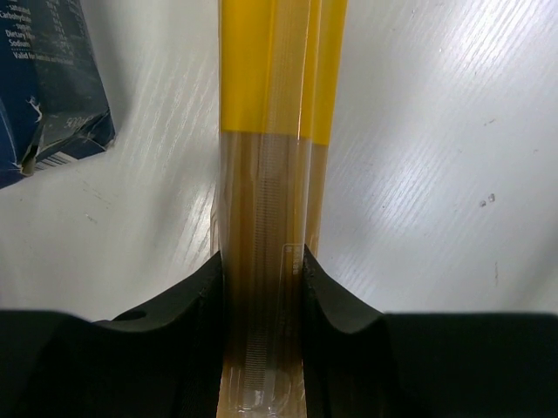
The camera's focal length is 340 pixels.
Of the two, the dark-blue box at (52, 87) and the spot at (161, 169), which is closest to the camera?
dark-blue box at (52, 87)
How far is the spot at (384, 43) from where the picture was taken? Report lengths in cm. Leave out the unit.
15.8
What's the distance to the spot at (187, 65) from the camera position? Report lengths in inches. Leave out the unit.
6.4
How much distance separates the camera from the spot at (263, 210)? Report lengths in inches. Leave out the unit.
4.8
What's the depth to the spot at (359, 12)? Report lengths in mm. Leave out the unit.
154
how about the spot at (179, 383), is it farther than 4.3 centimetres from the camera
yes
